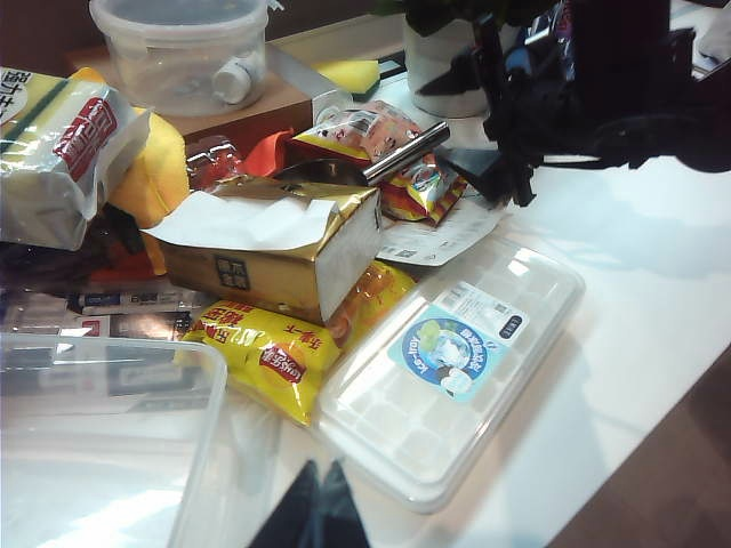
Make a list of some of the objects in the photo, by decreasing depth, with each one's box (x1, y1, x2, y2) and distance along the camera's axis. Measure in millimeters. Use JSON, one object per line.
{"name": "yellow sponge", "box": [312, 59, 380, 102], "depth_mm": 719}
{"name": "red snack bag", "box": [291, 100, 420, 166], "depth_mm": 504}
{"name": "red snack bag", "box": [379, 153, 467, 225], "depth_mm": 498}
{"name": "white paper receipt", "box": [377, 198, 504, 266], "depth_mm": 491}
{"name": "clear plastic container", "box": [89, 0, 268, 116], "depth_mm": 457}
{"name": "red snack bag", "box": [186, 136, 246, 191], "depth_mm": 443}
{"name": "yellow snack bag", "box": [327, 260, 416, 352], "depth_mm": 419}
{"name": "yellow cloth", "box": [71, 67, 190, 275], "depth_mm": 406}
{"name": "clear plastic container", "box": [0, 333, 226, 548], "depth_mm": 366}
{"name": "clear plastic container", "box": [313, 236, 584, 513], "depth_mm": 352}
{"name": "yellow snack bag", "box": [184, 300, 340, 426], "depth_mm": 337}
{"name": "gold tissue box", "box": [160, 176, 381, 324], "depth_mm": 329}

